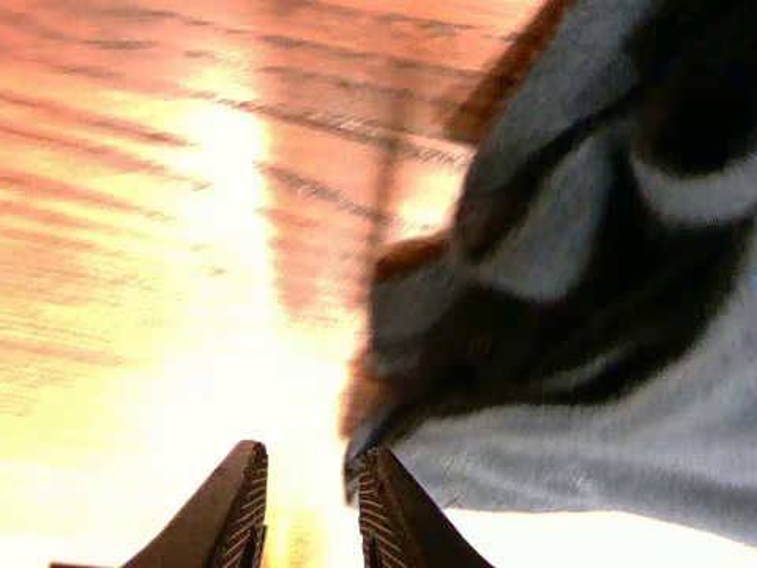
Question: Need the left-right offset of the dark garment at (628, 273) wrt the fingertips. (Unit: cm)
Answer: Probably 5.2 centimeters right.

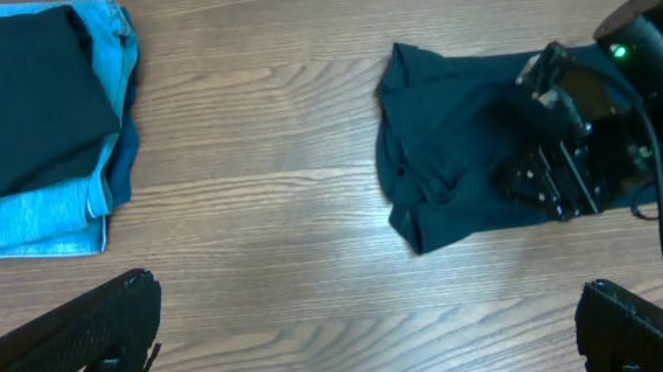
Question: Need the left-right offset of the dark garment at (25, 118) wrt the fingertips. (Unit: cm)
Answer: Probably 29.9 centimeters left.

